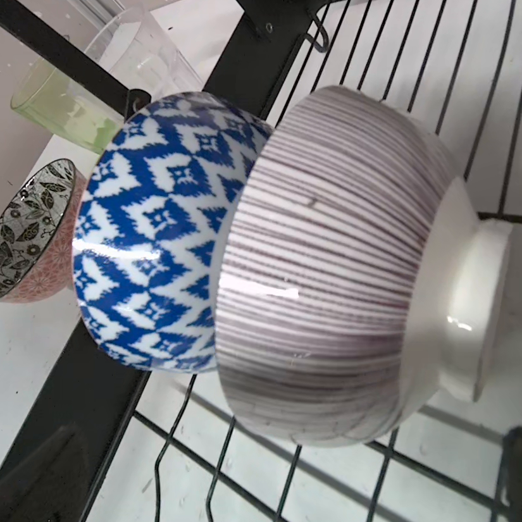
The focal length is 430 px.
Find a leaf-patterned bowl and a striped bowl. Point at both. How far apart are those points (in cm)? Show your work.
Leaf-patterned bowl: at (28, 228), depth ≈ 38.5 cm
Striped bowl: at (361, 267), depth ≈ 10.0 cm
Difference in the image plane ≈ 25.7 cm
Depth difference = 38.5 - 10.0 = 28.5 cm
Total distance = √(difference in the image plane² + depth difference²) = √(25.7² + 28.5²) = 38.4 cm
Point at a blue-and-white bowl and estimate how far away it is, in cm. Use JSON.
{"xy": [167, 181], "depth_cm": 14.3}
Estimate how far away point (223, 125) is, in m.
0.16
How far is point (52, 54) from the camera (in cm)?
17.6
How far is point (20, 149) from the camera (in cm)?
61.4
